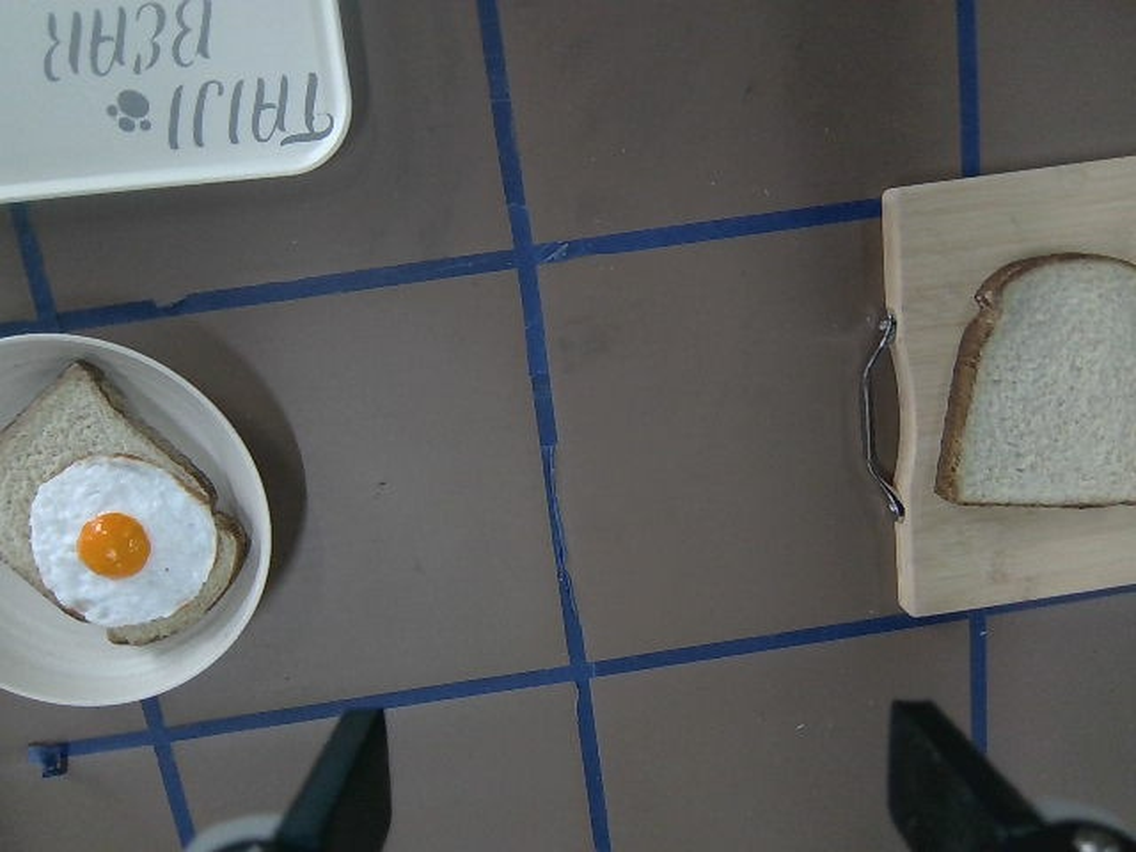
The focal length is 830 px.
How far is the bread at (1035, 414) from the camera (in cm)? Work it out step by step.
Real size: about 13.1 cm
Edge pixels: (1035, 258), (1035, 504)
Apparent size = 504 - 258 = 246 px
Distance = focal length * real size / apparent size = 830 * 13.1 / 246 = 44.2 cm
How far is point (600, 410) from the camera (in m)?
0.446
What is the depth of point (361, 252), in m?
0.422
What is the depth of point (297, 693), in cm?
47.3
